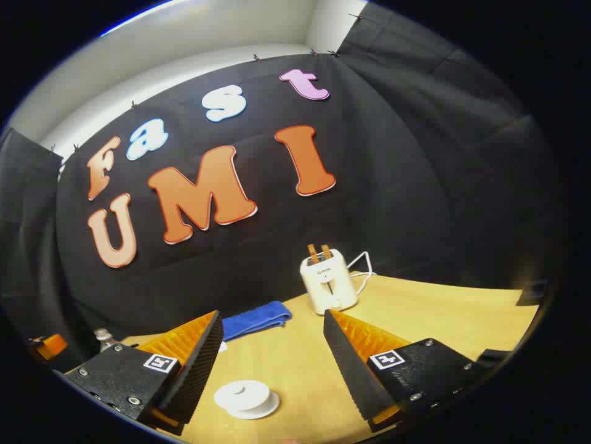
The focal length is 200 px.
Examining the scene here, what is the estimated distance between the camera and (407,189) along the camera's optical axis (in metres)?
0.734

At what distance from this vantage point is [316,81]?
2.491 ft

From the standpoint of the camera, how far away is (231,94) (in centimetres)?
70.5

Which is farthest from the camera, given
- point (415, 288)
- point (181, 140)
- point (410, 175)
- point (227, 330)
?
point (410, 175)

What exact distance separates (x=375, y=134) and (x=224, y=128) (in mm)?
645

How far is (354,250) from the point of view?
792mm

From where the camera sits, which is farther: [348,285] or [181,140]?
[181,140]

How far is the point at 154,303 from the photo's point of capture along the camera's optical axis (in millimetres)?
572

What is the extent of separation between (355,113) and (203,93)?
0.737 m

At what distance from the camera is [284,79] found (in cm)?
73.5

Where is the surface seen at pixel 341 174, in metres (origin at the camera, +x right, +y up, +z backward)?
(0.195, 0.219, -0.780)

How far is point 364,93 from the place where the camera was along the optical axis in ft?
2.368

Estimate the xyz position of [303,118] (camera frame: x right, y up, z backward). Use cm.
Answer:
(5.2, 51.0, -75.0)

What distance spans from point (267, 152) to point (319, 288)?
0.573 metres

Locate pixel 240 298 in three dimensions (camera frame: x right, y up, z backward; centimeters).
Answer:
(-20.4, -33.2, -68.5)

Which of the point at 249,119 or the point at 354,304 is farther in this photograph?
the point at 249,119

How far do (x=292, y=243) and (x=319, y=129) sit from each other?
55.3cm

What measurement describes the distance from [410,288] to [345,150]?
2.134 ft

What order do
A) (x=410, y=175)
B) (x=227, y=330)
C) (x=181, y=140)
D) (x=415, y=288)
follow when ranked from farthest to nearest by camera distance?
(x=410, y=175), (x=181, y=140), (x=227, y=330), (x=415, y=288)

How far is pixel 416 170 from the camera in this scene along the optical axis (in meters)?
0.713

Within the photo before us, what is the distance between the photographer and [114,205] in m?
0.561

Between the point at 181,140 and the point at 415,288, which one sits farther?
the point at 181,140

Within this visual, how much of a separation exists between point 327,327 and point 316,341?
31.9 cm
